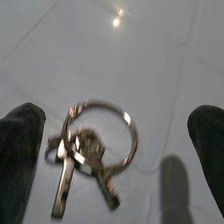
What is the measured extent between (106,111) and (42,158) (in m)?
0.04

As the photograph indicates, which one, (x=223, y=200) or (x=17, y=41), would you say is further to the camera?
(x=17, y=41)

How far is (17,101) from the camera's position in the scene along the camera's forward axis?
4.87 inches

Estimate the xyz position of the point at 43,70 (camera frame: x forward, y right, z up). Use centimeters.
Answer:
(13.9, -4.3, 2.6)

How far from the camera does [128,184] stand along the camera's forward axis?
4.62 inches

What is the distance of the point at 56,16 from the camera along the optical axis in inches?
6.53

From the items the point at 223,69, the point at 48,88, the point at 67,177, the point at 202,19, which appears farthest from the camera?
the point at 202,19

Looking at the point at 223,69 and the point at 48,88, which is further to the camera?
the point at 223,69

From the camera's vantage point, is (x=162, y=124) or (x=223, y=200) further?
(x=162, y=124)

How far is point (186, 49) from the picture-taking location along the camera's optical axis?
0.18 meters

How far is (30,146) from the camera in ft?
0.27

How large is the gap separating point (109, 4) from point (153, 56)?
0.205 ft

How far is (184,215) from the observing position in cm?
11.8

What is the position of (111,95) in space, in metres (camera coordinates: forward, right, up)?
(0.142, -0.001, 0.010)

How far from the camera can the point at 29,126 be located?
8.4cm

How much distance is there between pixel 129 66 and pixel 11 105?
8.2cm

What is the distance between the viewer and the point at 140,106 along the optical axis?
14.4cm

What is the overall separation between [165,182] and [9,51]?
12.1 centimetres

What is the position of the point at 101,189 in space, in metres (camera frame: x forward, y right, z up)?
(0.112, -0.005, -0.037)

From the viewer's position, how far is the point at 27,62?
0.14 meters

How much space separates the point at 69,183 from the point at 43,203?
0.047 feet

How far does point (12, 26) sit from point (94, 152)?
10.4 centimetres

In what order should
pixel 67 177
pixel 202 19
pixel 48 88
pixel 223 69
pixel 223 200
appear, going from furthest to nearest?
pixel 202 19
pixel 223 69
pixel 48 88
pixel 67 177
pixel 223 200
